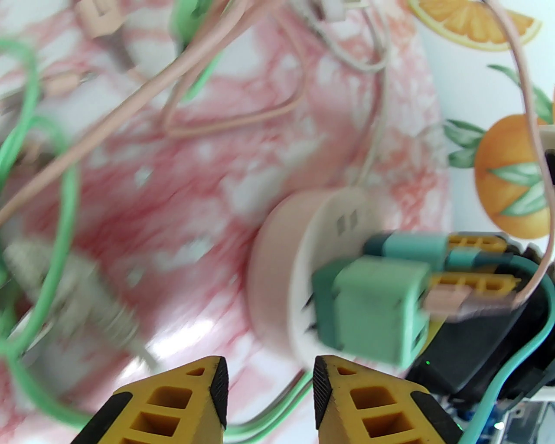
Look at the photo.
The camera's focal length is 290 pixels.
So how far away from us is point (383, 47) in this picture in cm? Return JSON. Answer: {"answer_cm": 26.4}
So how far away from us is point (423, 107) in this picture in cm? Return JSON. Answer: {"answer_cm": 36.2}
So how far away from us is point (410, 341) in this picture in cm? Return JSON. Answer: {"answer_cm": 9.3}
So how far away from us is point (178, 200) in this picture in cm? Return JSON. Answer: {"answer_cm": 11.1}
